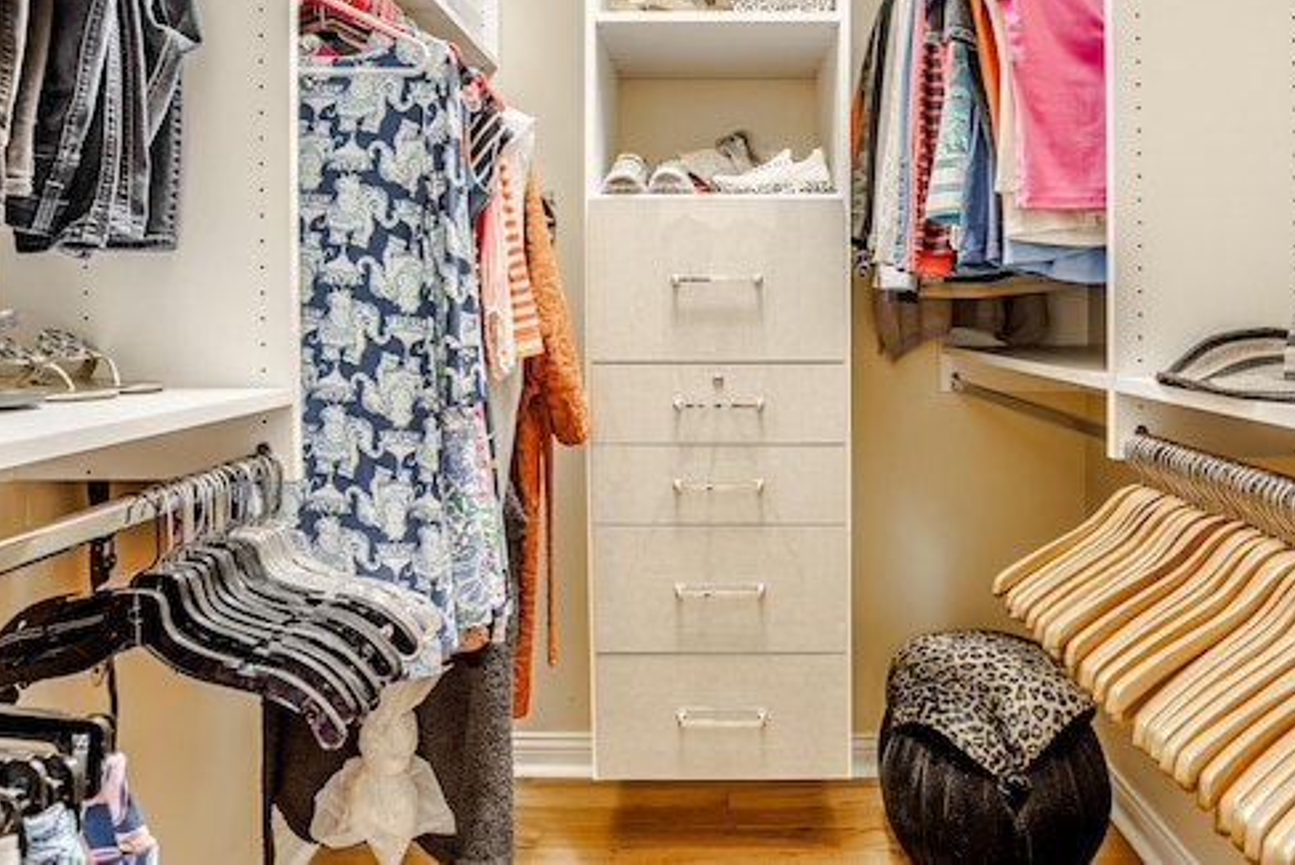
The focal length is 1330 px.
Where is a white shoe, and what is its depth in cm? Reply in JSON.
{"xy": [783, 176], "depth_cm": 287.9}
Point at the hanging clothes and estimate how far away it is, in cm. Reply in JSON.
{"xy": [397, 334], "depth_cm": 201.3}
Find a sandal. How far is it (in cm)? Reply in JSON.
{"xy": [30, 371], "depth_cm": 166.3}
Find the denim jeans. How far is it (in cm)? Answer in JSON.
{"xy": [78, 22], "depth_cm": 138.7}
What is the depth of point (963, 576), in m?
3.445
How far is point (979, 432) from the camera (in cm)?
345.2
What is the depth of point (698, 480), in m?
2.831
